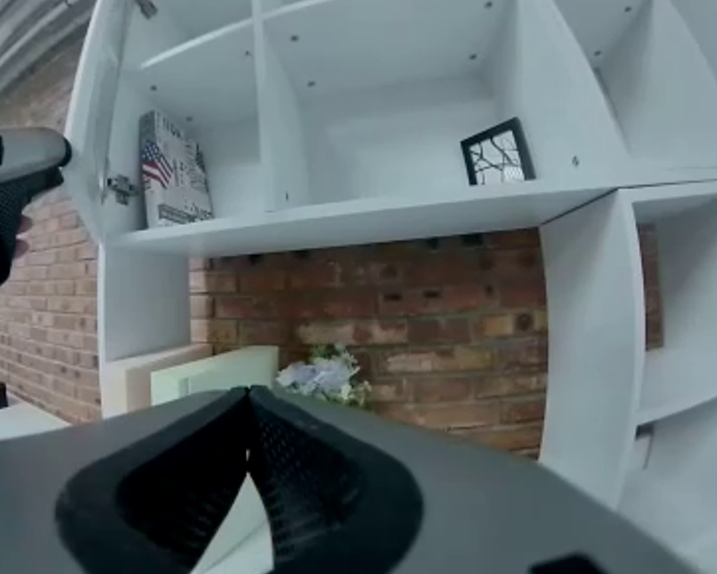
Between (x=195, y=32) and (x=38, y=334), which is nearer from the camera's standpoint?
(x=195, y=32)

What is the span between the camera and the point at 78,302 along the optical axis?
0.663m

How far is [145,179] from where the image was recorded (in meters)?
0.392

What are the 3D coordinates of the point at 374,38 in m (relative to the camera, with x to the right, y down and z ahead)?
(0.054, -0.396, 0.407)

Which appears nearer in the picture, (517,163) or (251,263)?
(517,163)

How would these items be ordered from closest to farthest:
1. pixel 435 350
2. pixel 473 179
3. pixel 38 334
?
pixel 473 179, pixel 435 350, pixel 38 334

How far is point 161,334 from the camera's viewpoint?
0.476 metres

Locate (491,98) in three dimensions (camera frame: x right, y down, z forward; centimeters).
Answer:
(28.2, -34.8, 53.2)

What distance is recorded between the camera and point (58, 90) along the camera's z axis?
0.671 metres

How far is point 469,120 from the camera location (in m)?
0.540

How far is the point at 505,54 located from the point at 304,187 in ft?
1.382

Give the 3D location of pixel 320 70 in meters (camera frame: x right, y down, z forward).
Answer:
(-0.045, -0.388, 0.462)

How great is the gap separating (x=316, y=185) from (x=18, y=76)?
2015mm

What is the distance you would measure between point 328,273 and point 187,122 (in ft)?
1.510

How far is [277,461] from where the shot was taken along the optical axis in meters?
0.094

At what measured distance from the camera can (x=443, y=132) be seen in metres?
0.544

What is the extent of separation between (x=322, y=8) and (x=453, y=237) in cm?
46.1

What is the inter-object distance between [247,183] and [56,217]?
810 millimetres

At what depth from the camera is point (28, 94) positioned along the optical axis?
27.12 inches

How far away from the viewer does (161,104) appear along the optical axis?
43.6cm

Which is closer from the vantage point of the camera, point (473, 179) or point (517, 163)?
point (517, 163)

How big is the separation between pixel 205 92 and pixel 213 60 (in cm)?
9.2

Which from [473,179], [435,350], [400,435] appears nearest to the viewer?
[400,435]
